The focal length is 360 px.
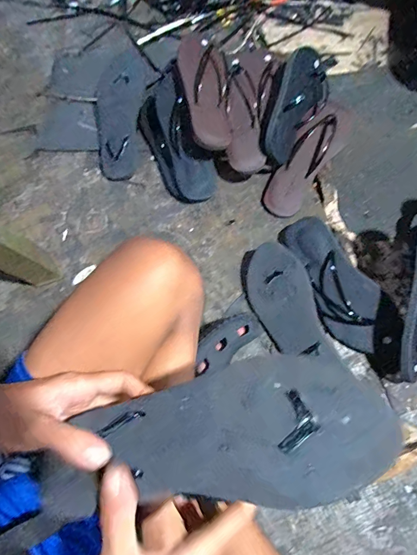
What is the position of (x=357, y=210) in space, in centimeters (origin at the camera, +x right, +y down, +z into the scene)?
(27.5, -12.3, 65.7)

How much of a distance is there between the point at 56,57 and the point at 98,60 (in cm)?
11.3

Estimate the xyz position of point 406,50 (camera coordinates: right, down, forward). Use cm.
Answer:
(44.1, -50.5, 79.3)

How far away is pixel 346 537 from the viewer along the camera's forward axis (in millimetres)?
487

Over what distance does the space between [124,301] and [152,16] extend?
0.828 meters

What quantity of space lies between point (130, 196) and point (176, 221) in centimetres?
10.4

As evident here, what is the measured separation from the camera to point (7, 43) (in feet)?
2.835

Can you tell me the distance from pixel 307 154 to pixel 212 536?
23.52 inches

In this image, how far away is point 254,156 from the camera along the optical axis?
2.102 ft

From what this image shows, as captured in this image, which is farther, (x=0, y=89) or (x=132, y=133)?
(x=0, y=89)

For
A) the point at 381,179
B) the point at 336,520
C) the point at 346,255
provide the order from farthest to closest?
1. the point at 381,179
2. the point at 346,255
3. the point at 336,520

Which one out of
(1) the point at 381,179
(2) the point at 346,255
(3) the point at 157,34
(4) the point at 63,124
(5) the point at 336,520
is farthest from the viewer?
(3) the point at 157,34

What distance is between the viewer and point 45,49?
2.728 feet

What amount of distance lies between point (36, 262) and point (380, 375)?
569 mm

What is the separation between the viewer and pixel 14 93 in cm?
81.5

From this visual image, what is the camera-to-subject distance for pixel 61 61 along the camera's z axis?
2.711 ft

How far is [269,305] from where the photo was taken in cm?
57.1

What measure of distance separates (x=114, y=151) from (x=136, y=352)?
47.0 cm

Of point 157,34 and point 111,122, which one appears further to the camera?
point 157,34

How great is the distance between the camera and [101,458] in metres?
0.261

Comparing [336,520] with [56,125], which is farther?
[56,125]

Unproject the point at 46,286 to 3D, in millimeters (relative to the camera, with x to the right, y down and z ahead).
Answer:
(-281, 16, 623)

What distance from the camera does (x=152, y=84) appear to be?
0.717 metres
